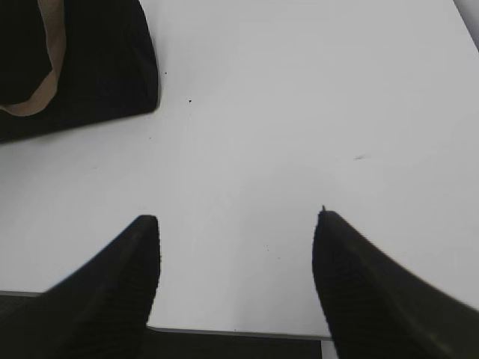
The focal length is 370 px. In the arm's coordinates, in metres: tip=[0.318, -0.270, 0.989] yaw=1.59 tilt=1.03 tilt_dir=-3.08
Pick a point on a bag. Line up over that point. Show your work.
Bag: at (83, 59)
Spot straight below the gripper: (252, 354)
Offset right in the picture ≈ -0.173 m
Offset up in the picture ≈ 0.278 m
Picture right, in the arm's axes = (cos(yaw), sin(yaw)) = (cos(1.59), sin(1.59)) = (-0.019, 1.000)
Picture up, in the arm's axes = (-sin(yaw), cos(yaw)) = (-1.000, -0.019)
Move = offset right × picture right + offset up × picture up = -0.173 × (-0.019, 1.000) + 0.278 × (-1.000, -0.019) = (-0.275, -0.178) m
New position = tip + move = (0.318, -0.270) + (-0.275, -0.178) = (0.043, -0.448) m
Distance to move = √((-0.275)² + (-0.178)²) = 0.328 m
Lined up to begin with (within 0.02 m)? 0.328 ≥ 0.02, so no
